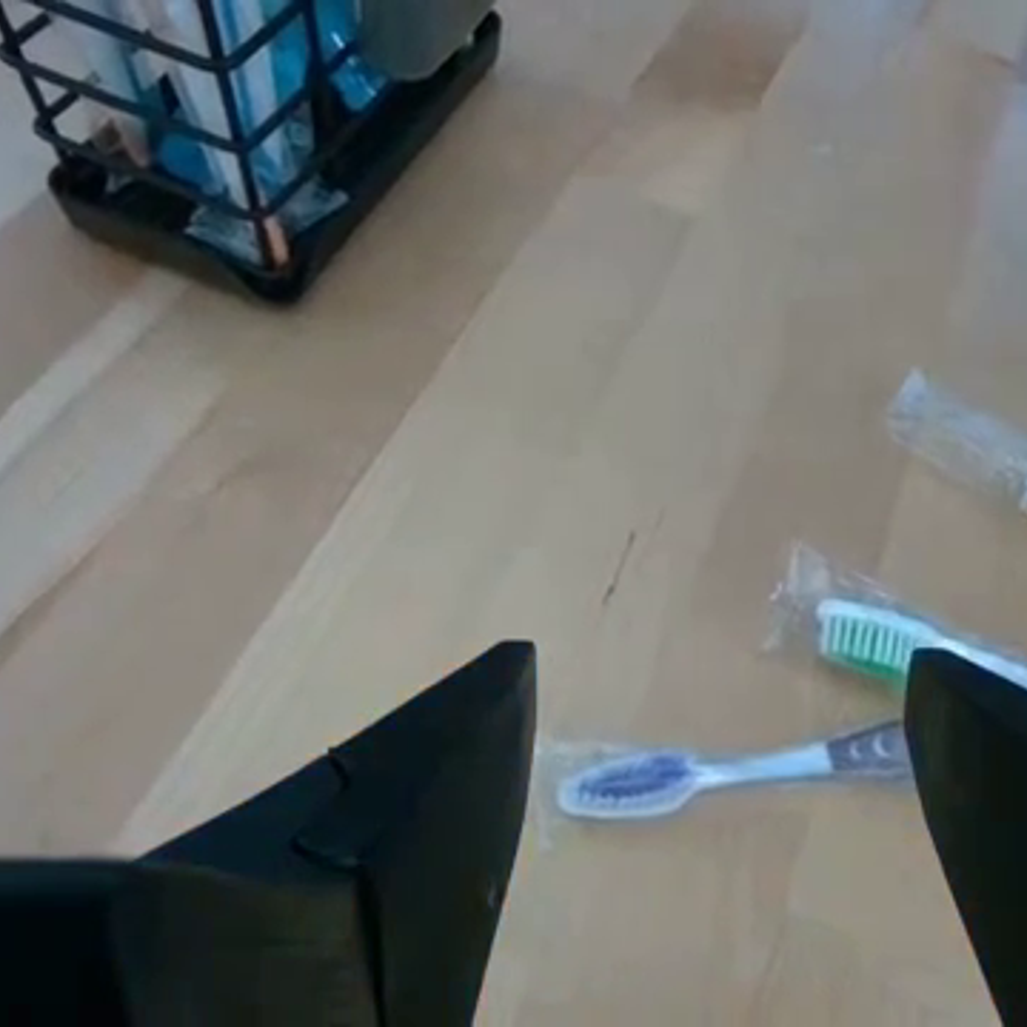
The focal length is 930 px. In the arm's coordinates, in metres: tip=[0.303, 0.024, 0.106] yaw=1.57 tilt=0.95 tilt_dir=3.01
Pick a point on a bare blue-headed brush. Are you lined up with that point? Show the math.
Bare blue-headed brush: at (708, 771)
Going straight down, the gripper lands at: (594, 896)
Offset right in the picture: about 0.026 m
Offset up in the picture: about 0.028 m
Picture right, in the arm's axes = (cos(yaw), sin(yaw)) = (cos(1.57), sin(1.57)) = (0.001, 1.000)
Picture up, in the arm's axes = (-sin(yaw), cos(yaw)) = (-1.000, 0.001)
Move = offset right * picture right + offset up * picture up = 0.026 * (0.001, 1.000) + 0.028 * (-1.000, 0.001) = (-0.028, 0.026) m
Target = tip + move = (0.303, 0.024) + (-0.028, 0.026) = (0.275, 0.050) m
Distance to move = sqrt((-0.028)^2 + 0.026^2) = 0.038 m
Lined up (within 0.02 m)? 0.038 >= 0.02, so no
